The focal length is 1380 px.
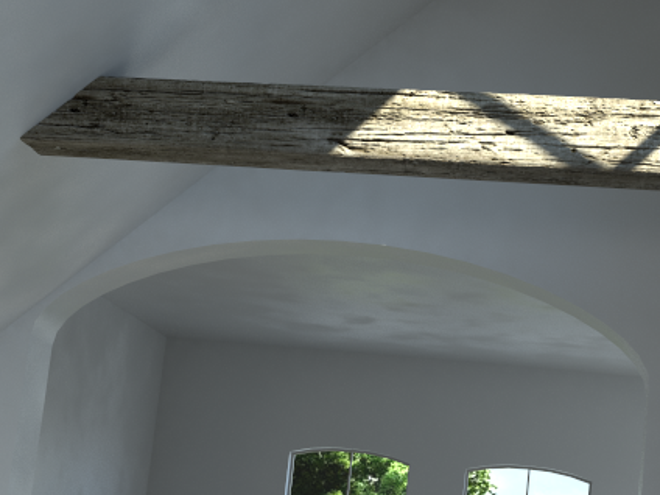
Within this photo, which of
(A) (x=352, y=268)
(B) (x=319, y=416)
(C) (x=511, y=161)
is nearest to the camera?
(C) (x=511, y=161)

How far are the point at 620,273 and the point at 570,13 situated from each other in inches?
43.8

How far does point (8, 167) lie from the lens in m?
4.80

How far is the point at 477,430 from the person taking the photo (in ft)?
34.7

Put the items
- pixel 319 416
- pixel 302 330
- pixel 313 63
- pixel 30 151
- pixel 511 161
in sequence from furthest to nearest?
pixel 319 416
pixel 302 330
pixel 313 63
pixel 30 151
pixel 511 161

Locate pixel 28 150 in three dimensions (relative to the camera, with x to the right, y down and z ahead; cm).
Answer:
(-104, -33, 479)

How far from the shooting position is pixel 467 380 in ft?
35.0

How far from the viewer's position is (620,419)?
10.4 meters

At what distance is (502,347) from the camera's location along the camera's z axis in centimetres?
988

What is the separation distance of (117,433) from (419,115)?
244 inches

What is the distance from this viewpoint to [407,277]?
7896 mm

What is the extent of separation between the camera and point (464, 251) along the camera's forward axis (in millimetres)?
5626

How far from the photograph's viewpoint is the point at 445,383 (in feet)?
35.1

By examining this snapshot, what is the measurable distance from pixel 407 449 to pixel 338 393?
702 millimetres

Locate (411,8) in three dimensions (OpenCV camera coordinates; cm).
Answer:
(34, -98, 583)

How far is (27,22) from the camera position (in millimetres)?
4183

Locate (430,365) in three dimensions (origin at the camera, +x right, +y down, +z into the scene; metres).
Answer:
(0.78, 0.92, 10.75)

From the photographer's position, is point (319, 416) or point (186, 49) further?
point (319, 416)

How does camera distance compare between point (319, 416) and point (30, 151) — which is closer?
point (30, 151)

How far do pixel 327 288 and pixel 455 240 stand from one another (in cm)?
288

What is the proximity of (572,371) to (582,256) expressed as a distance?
204 inches

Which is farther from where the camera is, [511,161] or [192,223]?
[192,223]

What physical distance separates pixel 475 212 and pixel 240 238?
0.98 m
